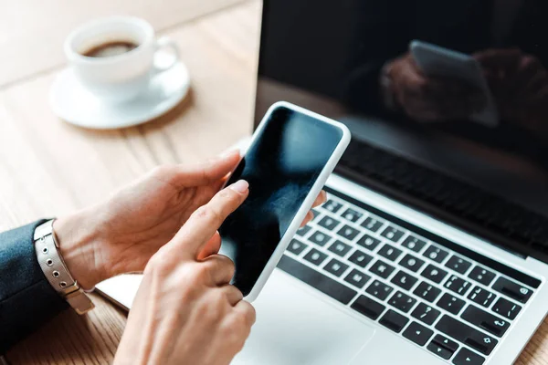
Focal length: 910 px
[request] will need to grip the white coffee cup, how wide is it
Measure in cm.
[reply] 10.6
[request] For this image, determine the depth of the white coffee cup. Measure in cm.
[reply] 83.8
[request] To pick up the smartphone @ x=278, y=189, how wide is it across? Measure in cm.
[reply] 6.3
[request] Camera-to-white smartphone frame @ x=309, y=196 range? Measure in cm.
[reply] 66.4
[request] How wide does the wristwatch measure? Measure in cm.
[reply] 1.7
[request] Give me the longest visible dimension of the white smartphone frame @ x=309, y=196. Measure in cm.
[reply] 14.5
